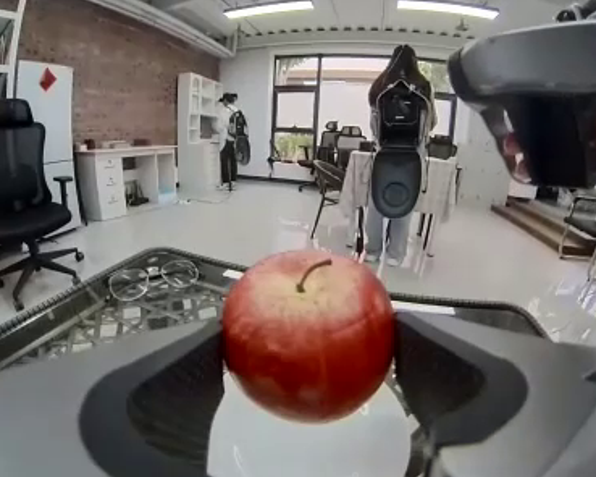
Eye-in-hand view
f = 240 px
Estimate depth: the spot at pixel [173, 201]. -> 2.69m
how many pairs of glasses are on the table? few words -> One pair
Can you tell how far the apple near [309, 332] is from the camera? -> 0.07m
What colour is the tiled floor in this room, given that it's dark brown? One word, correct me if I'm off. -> White
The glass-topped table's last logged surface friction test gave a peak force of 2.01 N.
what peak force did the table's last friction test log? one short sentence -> The last friction test logged a peak force of 2.01 N.
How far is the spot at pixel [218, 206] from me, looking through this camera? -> 2.67m
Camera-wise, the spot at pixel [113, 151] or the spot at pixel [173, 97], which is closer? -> the spot at pixel [113, 151]
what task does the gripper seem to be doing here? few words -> Picking or placing an apple
